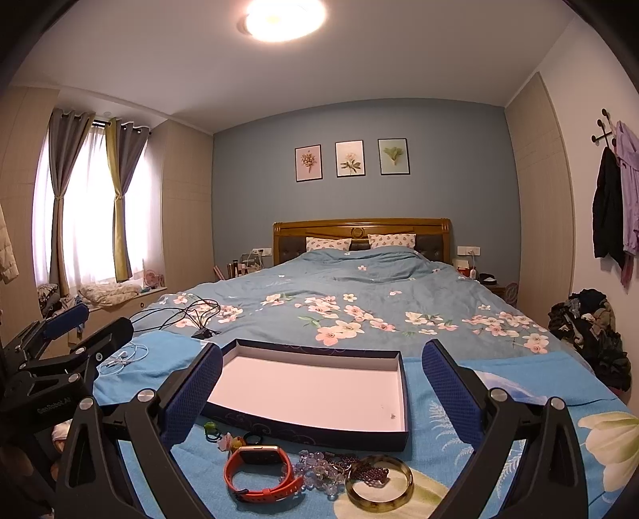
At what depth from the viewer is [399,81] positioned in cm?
171.8

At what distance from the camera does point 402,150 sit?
2.132 metres

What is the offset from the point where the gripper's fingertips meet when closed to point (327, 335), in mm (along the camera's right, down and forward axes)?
(17, 119, 512)

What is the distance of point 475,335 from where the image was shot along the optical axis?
627 mm

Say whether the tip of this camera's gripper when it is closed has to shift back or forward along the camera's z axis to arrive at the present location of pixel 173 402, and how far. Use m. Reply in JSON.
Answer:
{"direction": "back", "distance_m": 0.065}

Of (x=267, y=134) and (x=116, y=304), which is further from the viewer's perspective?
(x=267, y=134)

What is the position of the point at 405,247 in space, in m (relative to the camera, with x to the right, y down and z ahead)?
(0.725, -0.247, 2.007)

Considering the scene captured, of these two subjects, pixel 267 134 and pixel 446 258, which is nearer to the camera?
pixel 446 258

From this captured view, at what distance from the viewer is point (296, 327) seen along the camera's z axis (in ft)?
2.219

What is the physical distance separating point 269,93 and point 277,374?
2609mm

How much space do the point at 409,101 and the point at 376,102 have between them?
0.369 meters

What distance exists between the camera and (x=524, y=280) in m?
1.852

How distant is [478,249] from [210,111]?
10.590 feet

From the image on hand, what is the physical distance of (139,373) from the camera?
31.4 cm

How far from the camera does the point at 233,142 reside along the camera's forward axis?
2650 mm

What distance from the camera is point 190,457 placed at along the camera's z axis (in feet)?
0.594

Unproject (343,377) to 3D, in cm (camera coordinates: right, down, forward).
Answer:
(3.5, 15.6, 35.8)

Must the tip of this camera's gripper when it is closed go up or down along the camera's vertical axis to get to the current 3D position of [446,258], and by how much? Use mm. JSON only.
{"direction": "up", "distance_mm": 211}

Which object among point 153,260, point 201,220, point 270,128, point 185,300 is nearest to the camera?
point 185,300

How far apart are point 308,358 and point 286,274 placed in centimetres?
135.0

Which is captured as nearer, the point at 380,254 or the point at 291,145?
the point at 380,254

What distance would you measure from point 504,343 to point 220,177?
3233 mm

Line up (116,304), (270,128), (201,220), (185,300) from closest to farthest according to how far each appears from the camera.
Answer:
(185,300) → (116,304) → (270,128) → (201,220)

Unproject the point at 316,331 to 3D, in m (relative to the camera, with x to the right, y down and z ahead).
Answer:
(-0.013, 0.151, 0.658)

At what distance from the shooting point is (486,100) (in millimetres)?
1660

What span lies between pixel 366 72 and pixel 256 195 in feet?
5.907

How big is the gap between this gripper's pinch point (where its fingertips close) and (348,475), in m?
0.155
